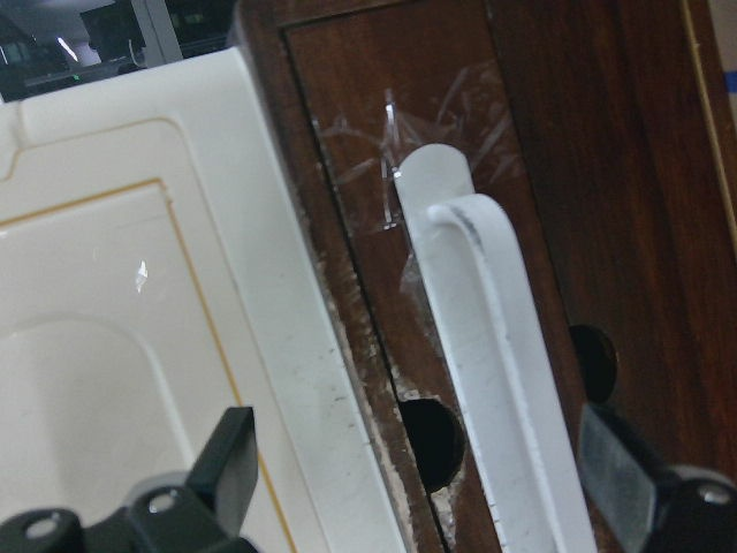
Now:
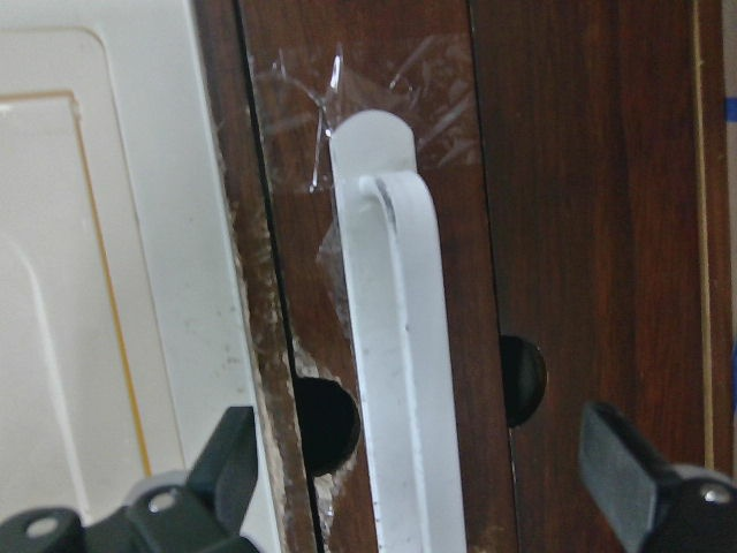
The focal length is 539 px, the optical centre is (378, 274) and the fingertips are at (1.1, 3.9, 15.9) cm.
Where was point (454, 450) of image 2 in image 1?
[565, 440]
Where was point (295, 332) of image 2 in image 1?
[393, 360]
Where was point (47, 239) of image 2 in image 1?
[158, 318]
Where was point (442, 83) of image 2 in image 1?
[481, 107]
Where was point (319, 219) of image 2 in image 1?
[397, 253]
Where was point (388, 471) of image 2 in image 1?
[499, 473]
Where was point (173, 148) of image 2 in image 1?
[257, 212]
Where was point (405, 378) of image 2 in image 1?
[511, 383]
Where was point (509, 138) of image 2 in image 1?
[546, 146]
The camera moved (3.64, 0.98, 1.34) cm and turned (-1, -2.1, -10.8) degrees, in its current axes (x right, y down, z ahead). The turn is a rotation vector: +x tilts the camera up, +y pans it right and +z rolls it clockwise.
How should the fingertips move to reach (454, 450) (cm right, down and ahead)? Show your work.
Match in image 1: (565, 440)
Lens distortion: small
With the camera's turn undone = (565, 440) rotated by (1, 2.1, 10.8) degrees = (552, 466)
Shift in x = 552 - 454 = 98 px
Pixels from centre = 552 - 378 = 174 px
Depth = (focal length * move right - pixels from centre * move ahead) / shift = (539 * 3.64 - 174 * 1.34) / 98 = (1961.96 - 233.16) / 98 = 1728.8 / 98 = 17.6 cm
Right of the camera = (x - centre x) * depth / focal length = (454 - 378) * 17.6 / 539 = 2.5 cm
Down from the camera = (y - centre y) * depth / focal length = (450 - 274) * 17.6 / 539 = 5.7 cm
From the fingertips = (right, down, depth) - fingertips = (2.5, 5.7, 17.6) - (1.1, 3.9, 15.9) = (1.4, 1.8, 1.7) cm
Is that point where the fingertips would close? no
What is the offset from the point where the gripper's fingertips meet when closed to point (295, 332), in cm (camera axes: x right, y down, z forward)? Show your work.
Match in image 1: (393, 360)
Lens distortion: small
With the camera's turn undone = (393, 360) rotated by (1, 2.1, 10.8) degrees = (397, 354)
Shift in x = 397 - 295 = 102 px
Pixels from centre = 397 - 378 = 19 px
Depth = (focal length * move right - pixels from centre * move ahead) / shift = (539 * 3.64 - 19 * 1.34) / 102 = (1961.96 - 25.46) / 102 = 1936.5 / 102 = 19.0 cm
Right of the camera = (x - centre x) * depth / focal length = (295 - 378) * 19.0 / 539 = -2.9 cm
Down from the camera = (y - centre y) * depth / focal length = (332 - 274) * 19.0 / 539 = 2.0 cm
From the fingertips = (right, down, depth) - fingertips = (-2.9, 2.0, 19.0) - (1.1, 3.9, 15.9) = (-4.0, -1.9, 3.1) cm
Is that point where the fingertips would close? no
